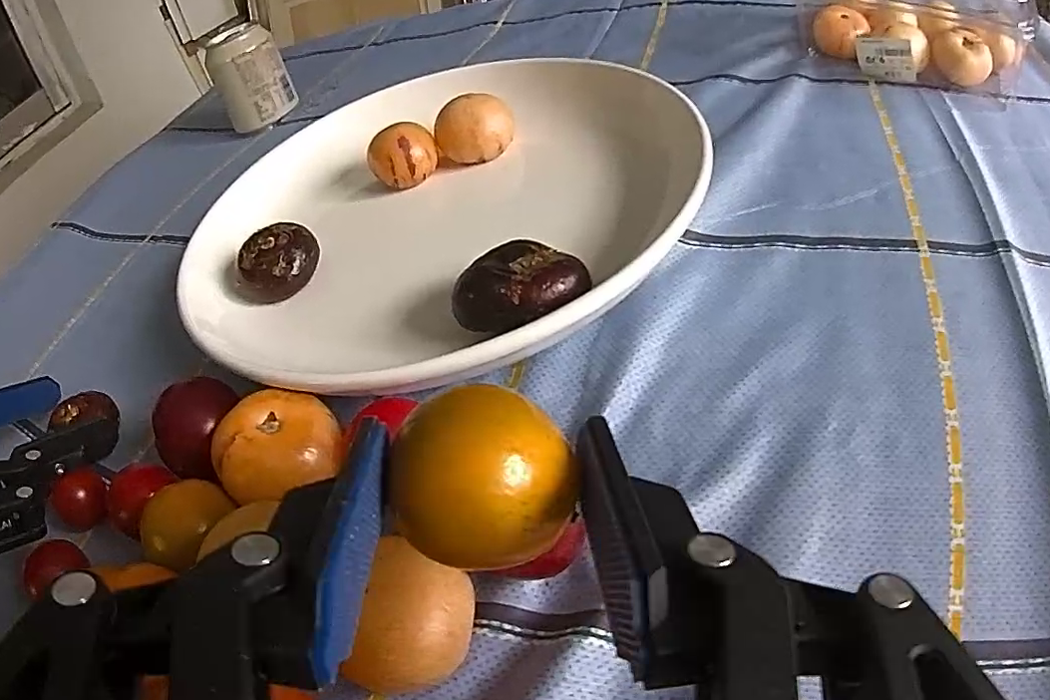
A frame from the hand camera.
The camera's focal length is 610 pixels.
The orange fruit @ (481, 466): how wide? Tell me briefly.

Just about 3.3 centimeters.

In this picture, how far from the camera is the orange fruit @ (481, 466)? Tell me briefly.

Close to 10.0 centimeters.

